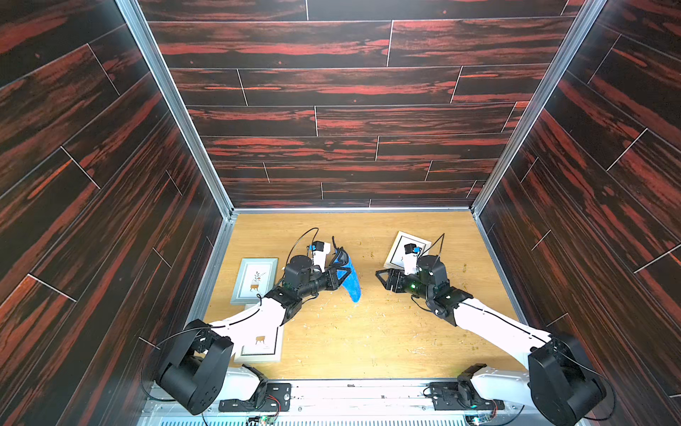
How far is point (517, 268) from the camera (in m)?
0.983
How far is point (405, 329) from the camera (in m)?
0.884
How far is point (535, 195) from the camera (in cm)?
88.1
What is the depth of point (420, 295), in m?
0.709
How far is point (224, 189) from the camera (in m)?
1.179
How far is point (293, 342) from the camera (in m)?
0.852
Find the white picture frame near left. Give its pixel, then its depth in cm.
(267, 345), 83.9 cm
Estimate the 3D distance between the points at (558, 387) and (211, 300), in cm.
98.1
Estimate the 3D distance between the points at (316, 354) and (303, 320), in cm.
12.6
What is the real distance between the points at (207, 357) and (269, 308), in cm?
17.5
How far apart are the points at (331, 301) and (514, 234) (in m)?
0.738
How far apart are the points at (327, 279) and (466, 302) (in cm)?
35.7
